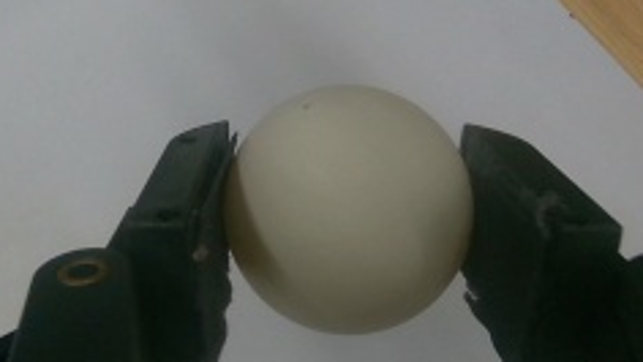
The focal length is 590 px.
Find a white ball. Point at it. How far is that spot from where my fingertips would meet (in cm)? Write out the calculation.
Where the fingertips would meet: at (331, 186), depth ≈ 11.2 cm
White ball: at (347, 183), depth ≈ 8.5 cm
Ahead = object depth - fingertip depth = 8.5 - 11.2 = -2.7 cm
Right of the fingertips ≈ 0.0 cm
Down from the fingertips ≈ -0.2 cm
Distance = sqrt(ahead^2 + right^2 + down^2) = sqrt((-2.7)^2 + 0.0^2 + (-0.2)^2) = 2.7 cm
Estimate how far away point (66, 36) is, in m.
0.29
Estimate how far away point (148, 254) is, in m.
0.08
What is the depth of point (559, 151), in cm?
30.2
